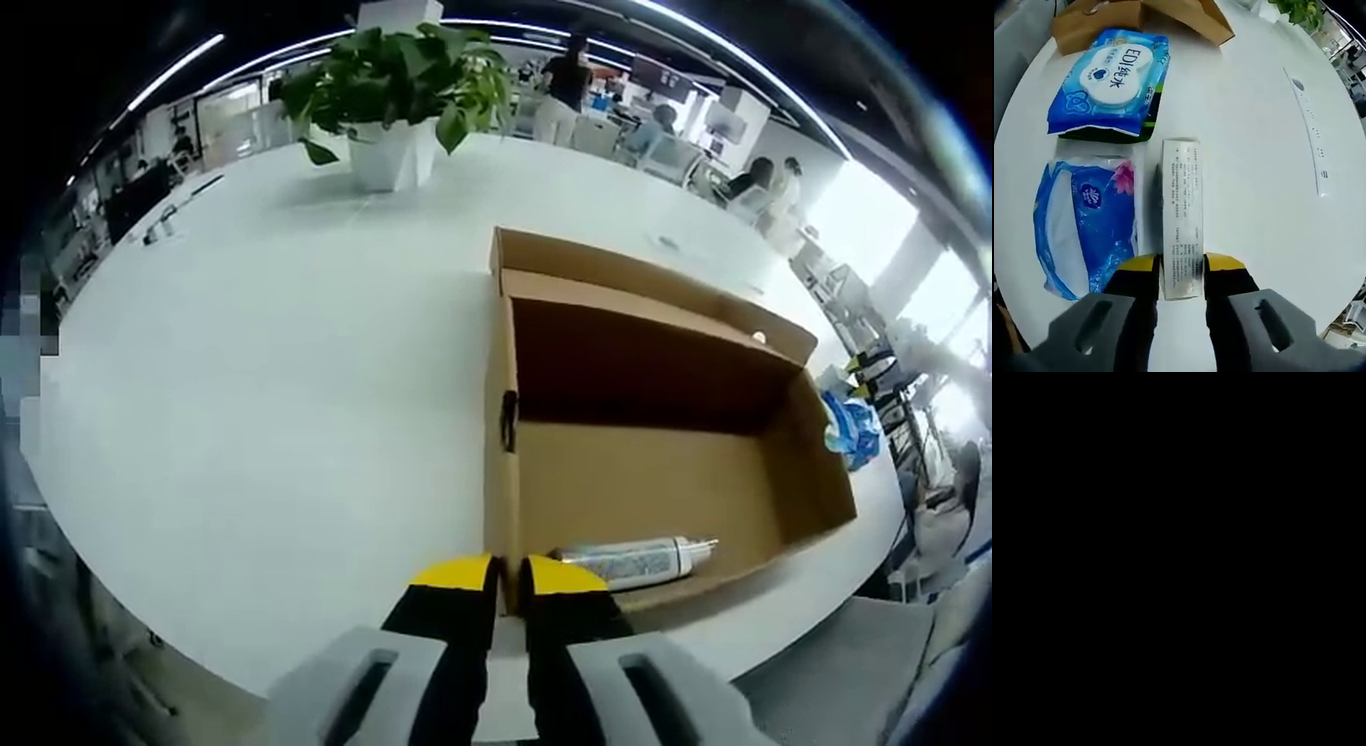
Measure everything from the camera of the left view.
Please report the distance between the lens and point 620,154. Report lengths in centimeters.

207.2 centimetres

Identify whichever of point 308,177 and the shoe box at 651,467 lies farther from the camera.

Point 308,177

From this vantage point, how far off is point 572,498? Report lengths in centimeters.

20.0 centimetres

What depth would a depth sensor at the camera report for point 548,205? Report lengths in centimeters.

45.5 centimetres

camera to point 345,360 distance pls
Report lengths in centimeters.

23.8 centimetres

Need the farther of point 415,162 and point 316,341 from the camera.

Point 415,162

Please determine how far apart the shoe box at 651,467 and point 316,341 are. Report lengths in centimeters.

29.3 centimetres

